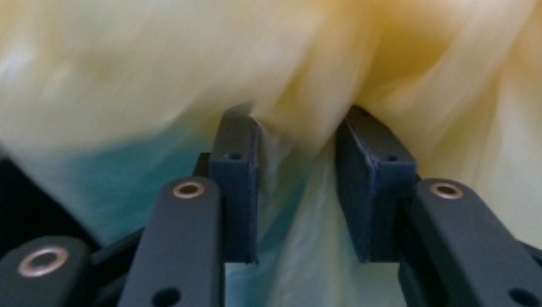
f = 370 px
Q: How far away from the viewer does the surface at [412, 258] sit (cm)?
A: 7.8 centimeters
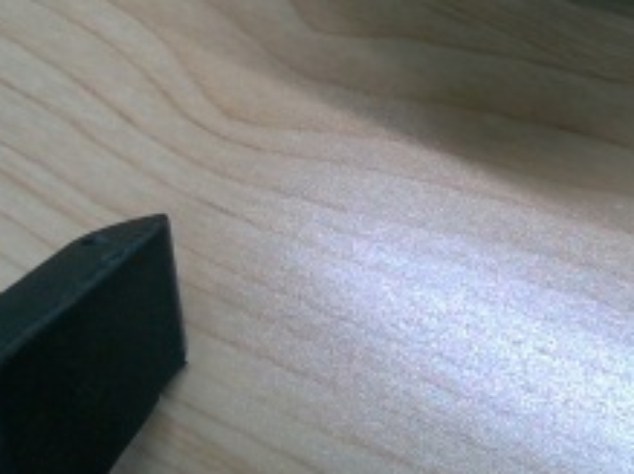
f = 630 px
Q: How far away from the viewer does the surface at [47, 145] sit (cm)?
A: 12.4 centimeters
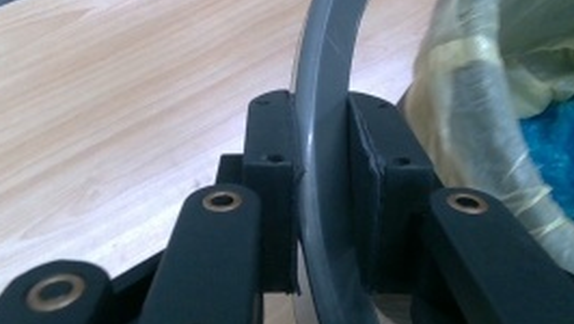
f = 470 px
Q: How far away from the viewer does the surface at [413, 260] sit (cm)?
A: 8.5 centimeters
